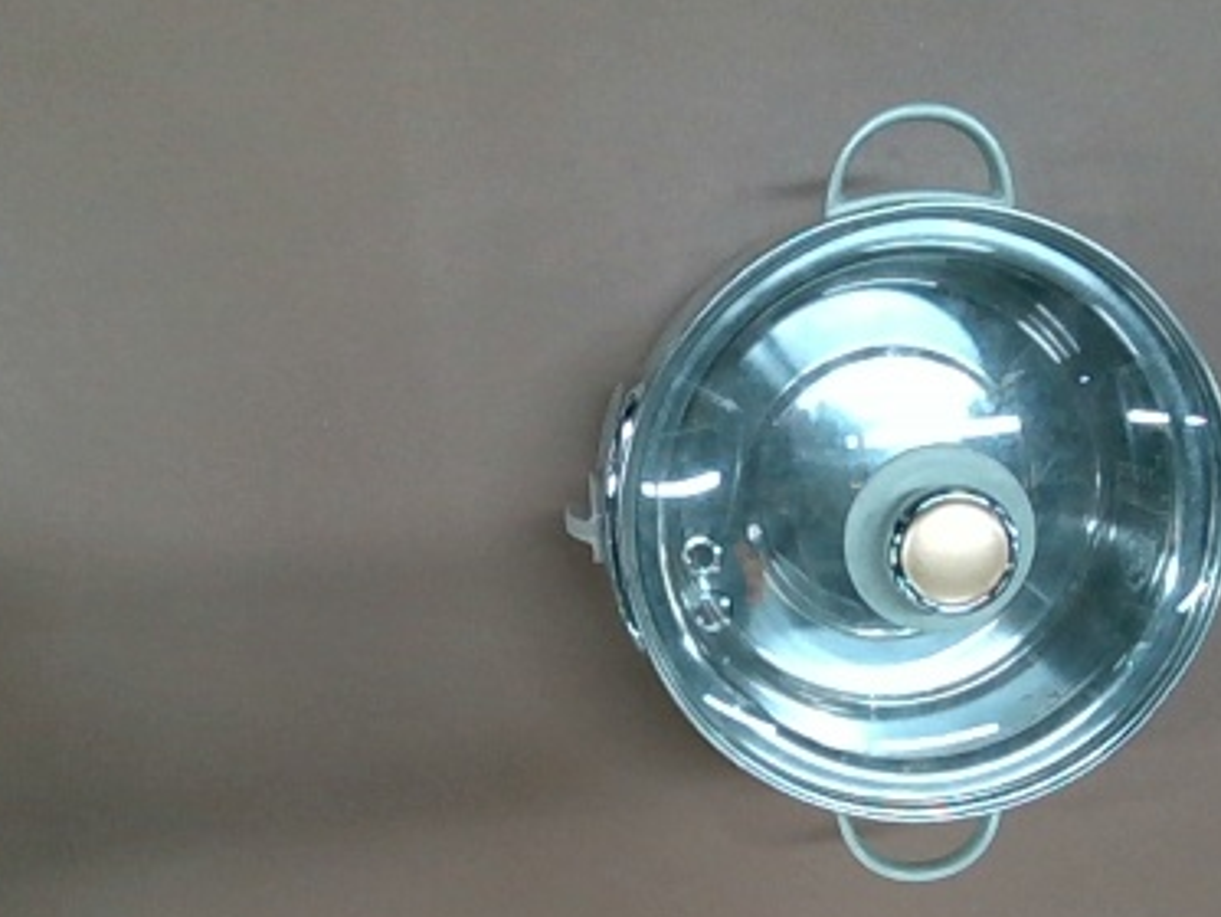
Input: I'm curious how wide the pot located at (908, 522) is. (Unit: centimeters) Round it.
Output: 24 cm
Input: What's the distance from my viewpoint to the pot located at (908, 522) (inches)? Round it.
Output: 17 in
